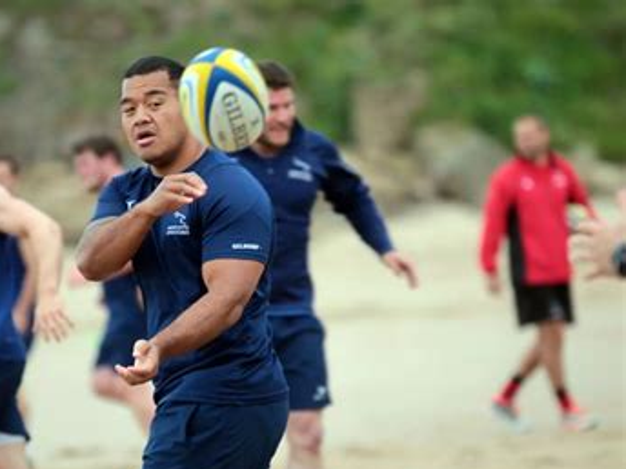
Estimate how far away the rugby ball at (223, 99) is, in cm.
1076.6
